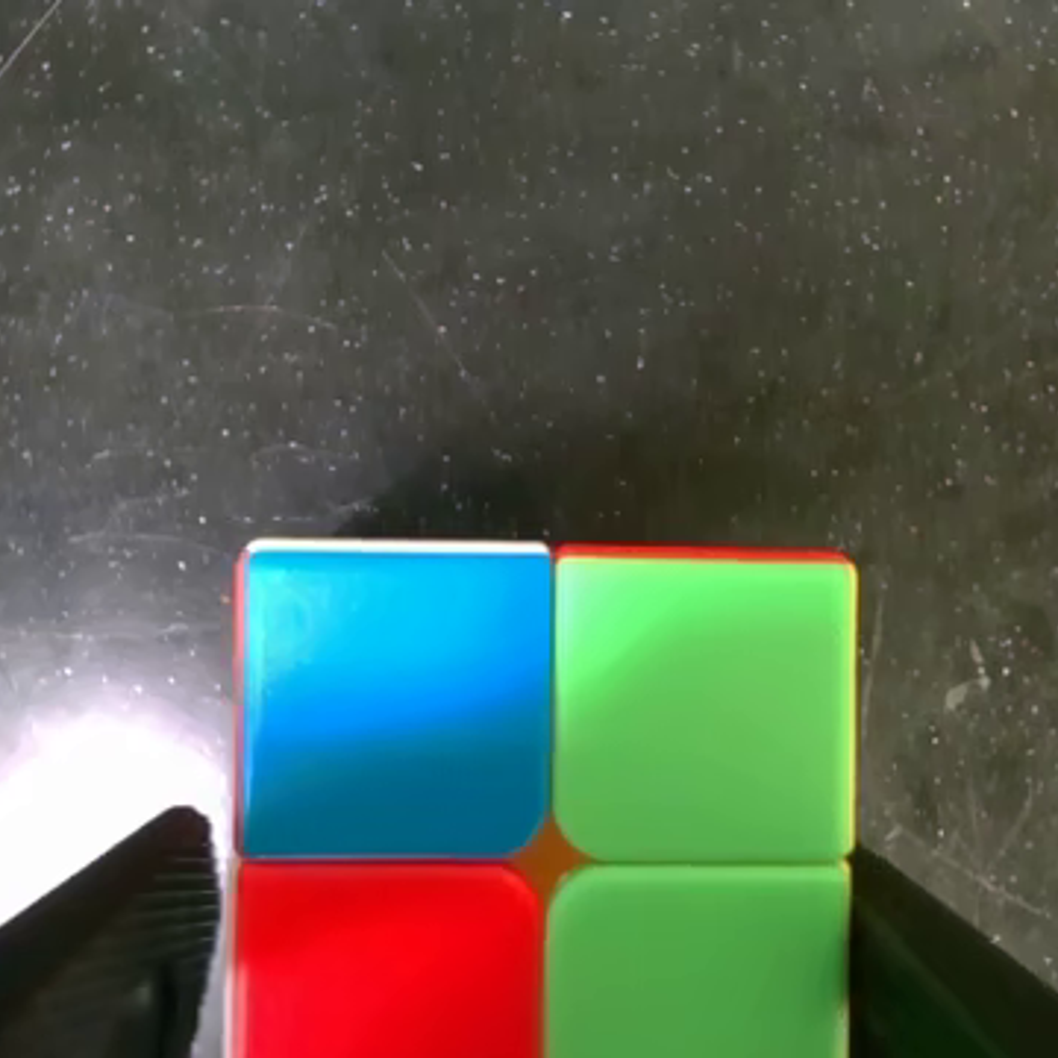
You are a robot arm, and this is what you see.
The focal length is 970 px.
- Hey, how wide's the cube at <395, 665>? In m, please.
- Around 0.025 m across.
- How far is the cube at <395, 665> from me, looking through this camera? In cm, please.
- Estimated at 7.9 cm.
